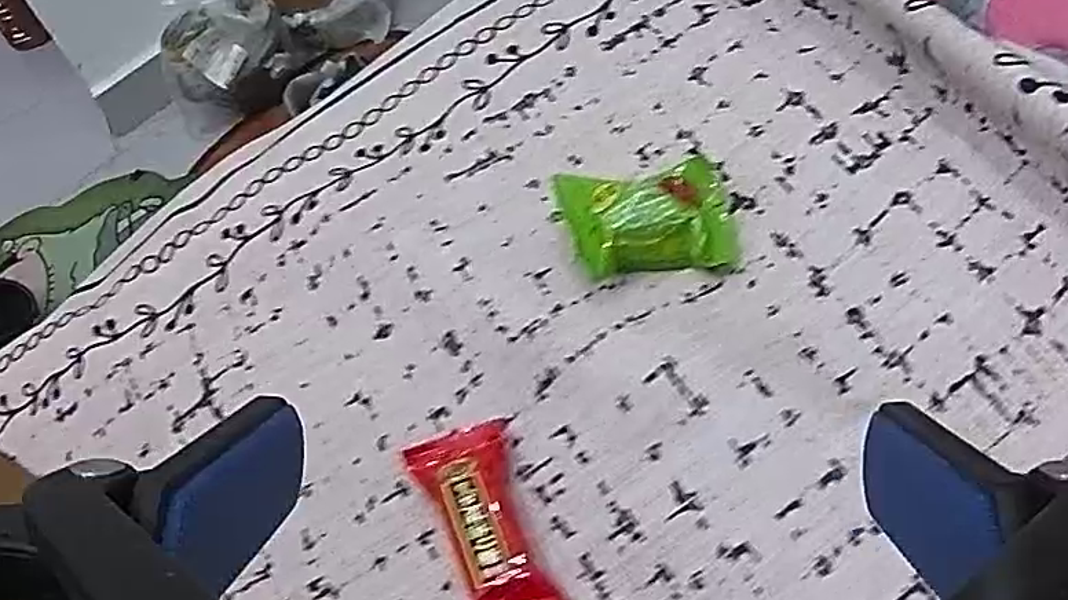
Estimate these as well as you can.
<question>Would a gripper moving from the green crinkled plastic packet seen at <644, 216> to the red flat foil-wrapped bar seen at <483, 529> need to go rightward in the frame?</question>
<answer>no</answer>
<question>From the camera's view, does putting your hand on the right side of the red flat foil-wrapped bar seen at <483, 529> and pushing move the red flat foil-wrapped bar seen at <483, 529> toward the green crinkled plastic packet seen at <644, 216>?</question>
<answer>no</answer>
